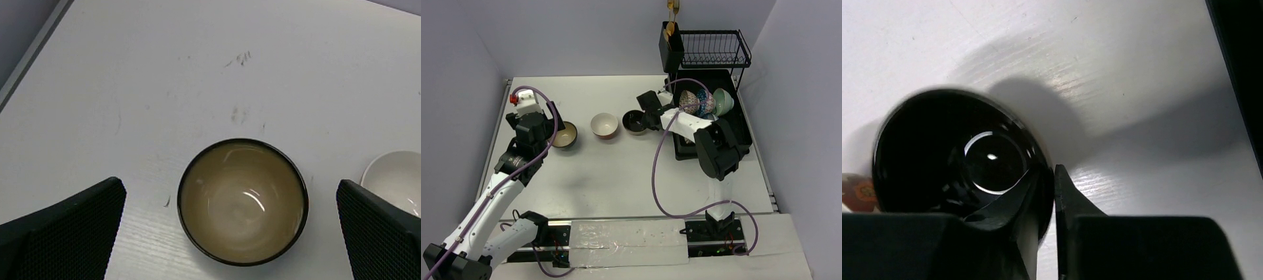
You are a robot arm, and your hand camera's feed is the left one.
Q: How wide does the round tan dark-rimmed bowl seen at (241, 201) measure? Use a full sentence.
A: The width of the round tan dark-rimmed bowl seen at (241, 201) is 12.2 cm.
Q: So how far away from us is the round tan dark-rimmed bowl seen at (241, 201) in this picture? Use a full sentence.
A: From the lens, the round tan dark-rimmed bowl seen at (241, 201) is about 39.8 cm away.
